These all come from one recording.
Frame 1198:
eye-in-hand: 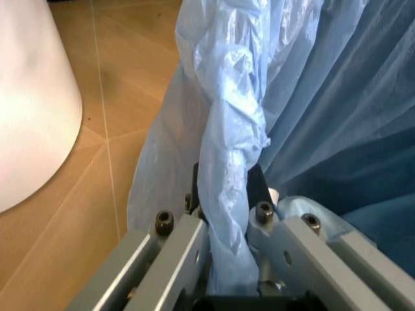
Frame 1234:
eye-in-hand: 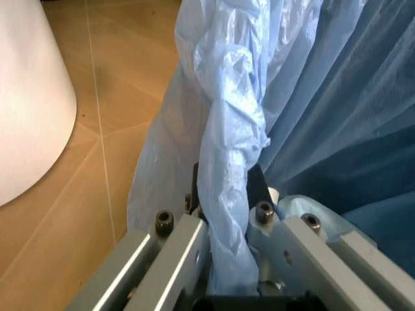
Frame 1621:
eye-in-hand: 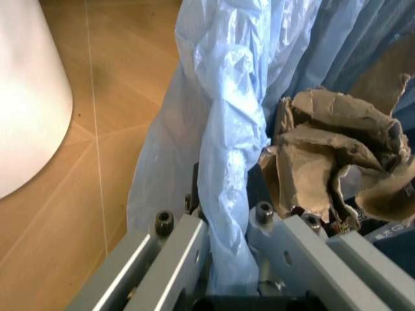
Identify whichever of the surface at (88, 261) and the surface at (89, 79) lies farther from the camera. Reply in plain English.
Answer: Probably the surface at (89, 79).
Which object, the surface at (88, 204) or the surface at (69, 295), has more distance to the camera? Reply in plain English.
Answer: The surface at (88, 204), I'd say.
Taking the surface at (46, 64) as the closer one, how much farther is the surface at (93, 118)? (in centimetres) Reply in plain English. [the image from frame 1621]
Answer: The surface at (93, 118) sits 12.5 centimetres further back.
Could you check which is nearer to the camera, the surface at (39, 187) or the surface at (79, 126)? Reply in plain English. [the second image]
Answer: The surface at (39, 187), I think.
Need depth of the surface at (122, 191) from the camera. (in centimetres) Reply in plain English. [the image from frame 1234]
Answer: 44.6 centimetres.
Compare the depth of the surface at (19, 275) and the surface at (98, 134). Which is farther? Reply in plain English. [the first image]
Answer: Farther: the surface at (98, 134)
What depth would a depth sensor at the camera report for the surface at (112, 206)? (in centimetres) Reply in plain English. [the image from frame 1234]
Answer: Looks like 43.0 centimetres.
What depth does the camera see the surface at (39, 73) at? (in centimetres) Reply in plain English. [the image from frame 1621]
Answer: It's 36.6 centimetres away.
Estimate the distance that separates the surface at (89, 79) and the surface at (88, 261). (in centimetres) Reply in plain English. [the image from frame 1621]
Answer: ~35.1 centimetres
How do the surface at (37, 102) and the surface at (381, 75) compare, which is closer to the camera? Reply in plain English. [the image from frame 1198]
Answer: Going with the surface at (381, 75).
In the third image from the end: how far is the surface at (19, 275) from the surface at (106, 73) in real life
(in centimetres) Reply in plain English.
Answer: Just about 38.5 centimetres.
